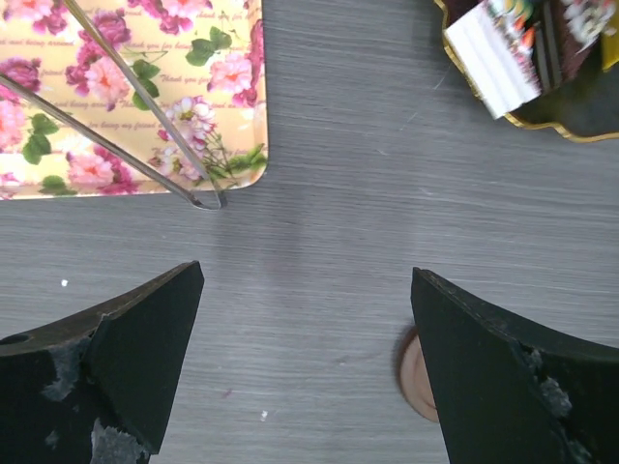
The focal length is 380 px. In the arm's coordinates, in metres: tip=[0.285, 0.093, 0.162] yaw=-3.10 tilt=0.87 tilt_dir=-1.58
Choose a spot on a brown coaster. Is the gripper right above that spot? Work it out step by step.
Brown coaster: at (413, 382)
Where the gripper would land: (297, 253)
Gap right in the image: about 0.092 m
Gap up in the image: about -0.102 m
Image right, in the arm's axes = (cos(yaw), sin(yaw)) = (cos(-3.10), sin(-3.10)) = (-0.999, -0.042)
Image up, in the arm's axes = (-sin(yaw), cos(yaw)) = (0.042, -0.999)
Move = gap right * image right + gap up * image up = 0.092 * (-0.999, -0.042) + (-0.102) * (0.042, -0.999) = (-0.096, 0.098) m
New position = tip + move = (0.285, 0.093) + (-0.096, 0.098) = (0.189, 0.191) m
Length of the move = sqrt((-0.096)^2 + 0.098^2) = 0.137 m
Lined up (within 0.02 m)? 0.137 >= 0.02, so no
